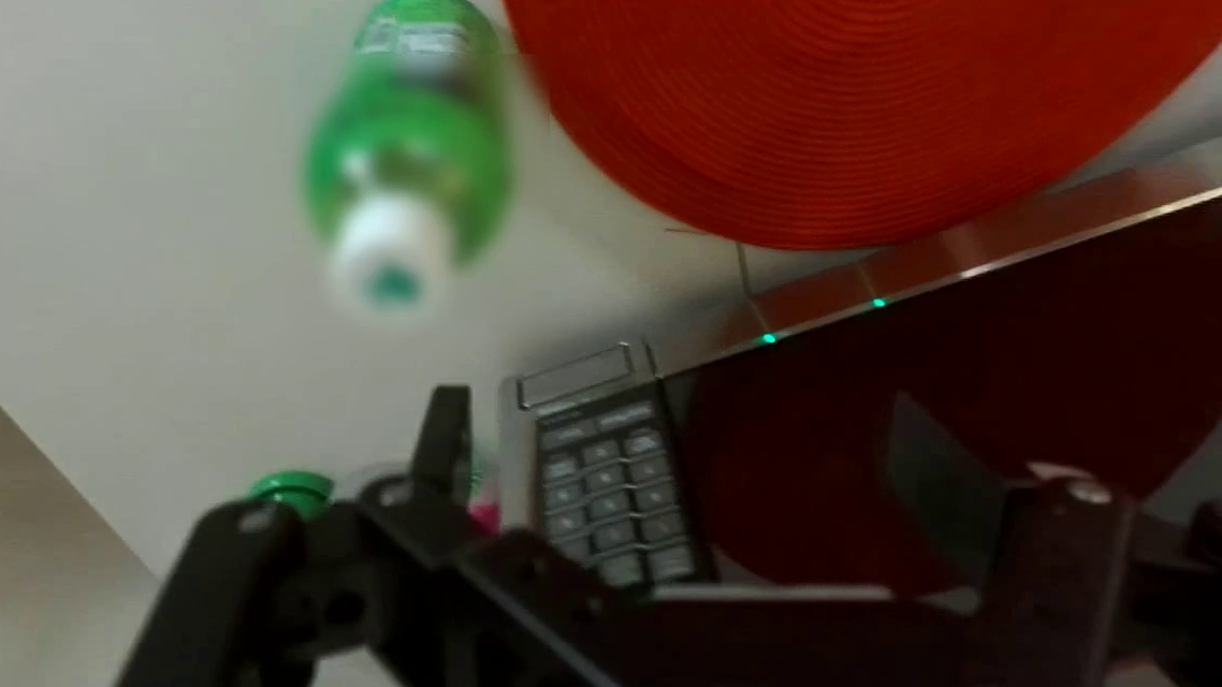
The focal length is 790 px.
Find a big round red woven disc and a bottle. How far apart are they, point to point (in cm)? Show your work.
Big round red woven disc: pixel (828, 90), depth ≈ 39.5 cm
Bottle: pixel (408, 171), depth ≈ 23.8 cm
Difference across the image ≈ 19.8 cm
Depth difference = 39.5 − 23.8 = 15.7 cm
Straight-line distance = √(difference across the image² + depth difference²) = √(19.8² + 15.7²) = 25.3 cm
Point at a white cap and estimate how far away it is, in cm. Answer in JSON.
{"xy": [393, 246], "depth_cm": 22.9}
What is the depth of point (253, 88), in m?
0.379
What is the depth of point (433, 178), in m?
0.241
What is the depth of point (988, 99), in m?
0.403
